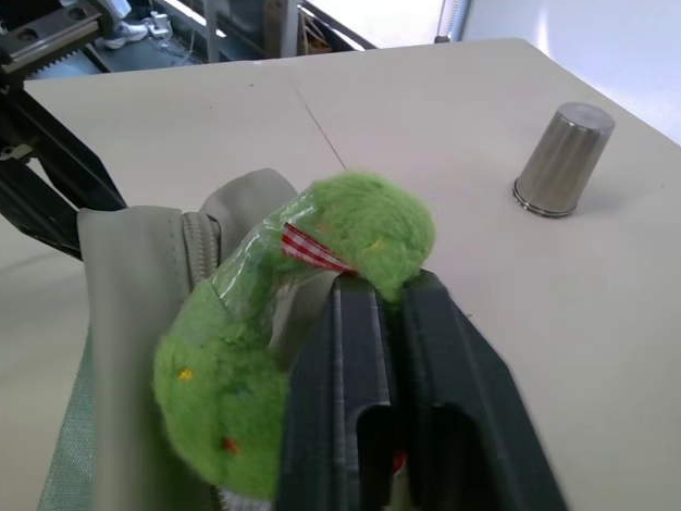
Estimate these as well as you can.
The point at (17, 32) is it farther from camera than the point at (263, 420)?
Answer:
yep
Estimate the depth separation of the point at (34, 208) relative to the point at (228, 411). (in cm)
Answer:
roughly 7.3 cm
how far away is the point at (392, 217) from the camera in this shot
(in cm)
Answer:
roughly 8.9 cm
